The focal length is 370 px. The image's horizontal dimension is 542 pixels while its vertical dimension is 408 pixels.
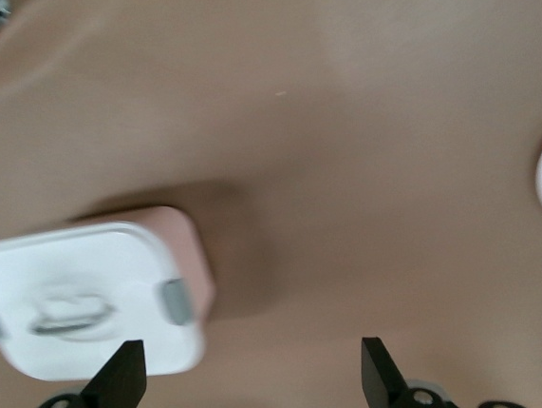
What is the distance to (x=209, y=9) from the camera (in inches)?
19.57

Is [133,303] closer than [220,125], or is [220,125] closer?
[133,303]

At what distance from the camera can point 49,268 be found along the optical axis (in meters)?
0.498

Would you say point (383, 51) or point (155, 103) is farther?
point (155, 103)

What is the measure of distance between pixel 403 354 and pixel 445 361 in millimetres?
71

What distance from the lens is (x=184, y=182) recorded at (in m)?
0.590

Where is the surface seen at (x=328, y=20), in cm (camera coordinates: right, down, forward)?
(7.5, -23.7, 47.5)

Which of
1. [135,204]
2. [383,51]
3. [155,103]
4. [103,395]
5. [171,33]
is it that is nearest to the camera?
[103,395]

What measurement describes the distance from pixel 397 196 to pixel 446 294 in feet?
0.605

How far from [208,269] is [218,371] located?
230 mm

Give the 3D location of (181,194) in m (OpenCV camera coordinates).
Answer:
(-0.144, -0.015, 0.598)

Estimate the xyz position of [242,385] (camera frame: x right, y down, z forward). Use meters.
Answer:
(-0.056, 0.359, 0.718)

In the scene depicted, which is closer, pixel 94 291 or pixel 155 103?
pixel 94 291

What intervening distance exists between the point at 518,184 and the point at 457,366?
0.327 metres

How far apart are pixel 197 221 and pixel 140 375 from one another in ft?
1.541

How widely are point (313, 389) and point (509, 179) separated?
0.497m

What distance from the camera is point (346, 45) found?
48.1 centimetres

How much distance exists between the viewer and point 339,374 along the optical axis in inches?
26.15

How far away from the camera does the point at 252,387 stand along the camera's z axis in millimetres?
716

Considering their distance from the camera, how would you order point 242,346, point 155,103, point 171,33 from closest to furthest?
point 171,33 → point 155,103 → point 242,346

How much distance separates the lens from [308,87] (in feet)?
1.666

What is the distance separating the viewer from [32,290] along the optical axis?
0.517 m

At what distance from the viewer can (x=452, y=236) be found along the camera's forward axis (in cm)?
54.0
